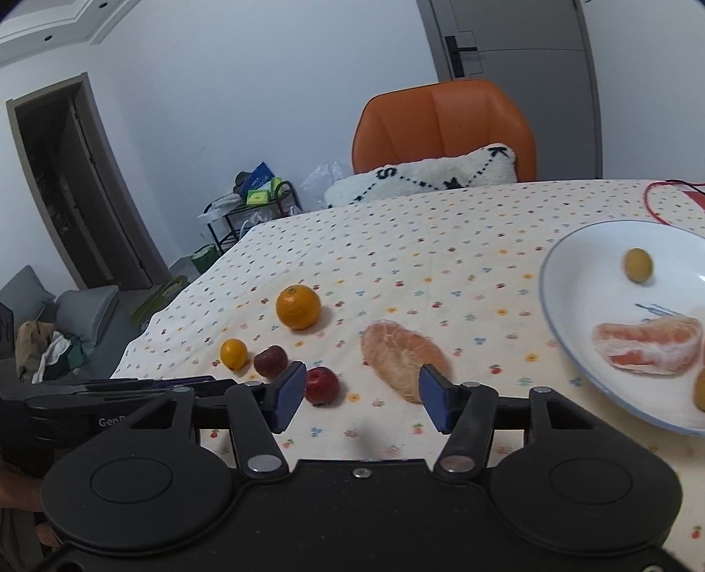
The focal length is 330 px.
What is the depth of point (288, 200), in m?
1.99
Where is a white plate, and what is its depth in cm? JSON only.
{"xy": [586, 288], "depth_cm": 20.3}
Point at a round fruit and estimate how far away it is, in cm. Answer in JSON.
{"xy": [297, 302], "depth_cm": 26.6}
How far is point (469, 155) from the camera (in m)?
0.74
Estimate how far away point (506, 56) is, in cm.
124.7
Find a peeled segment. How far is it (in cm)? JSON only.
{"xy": [395, 350], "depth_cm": 20.7}
